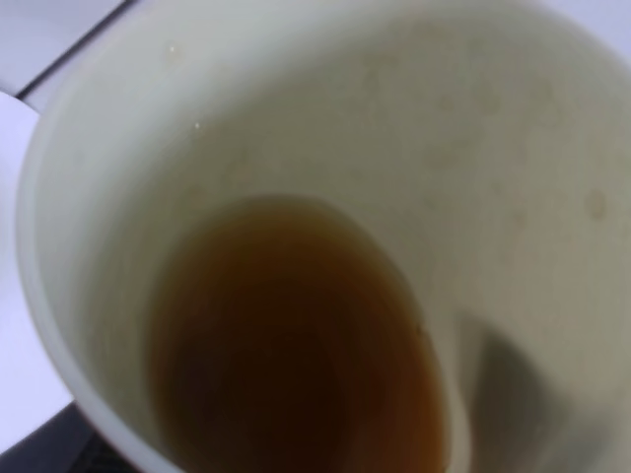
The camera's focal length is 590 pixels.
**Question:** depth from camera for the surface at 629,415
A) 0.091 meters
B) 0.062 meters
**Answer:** A

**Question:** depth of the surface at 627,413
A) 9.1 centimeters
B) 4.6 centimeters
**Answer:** A

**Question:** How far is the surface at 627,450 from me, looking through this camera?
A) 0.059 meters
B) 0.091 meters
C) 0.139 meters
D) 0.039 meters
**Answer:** B

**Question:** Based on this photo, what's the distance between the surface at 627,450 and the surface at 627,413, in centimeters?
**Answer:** 0.6 centimeters

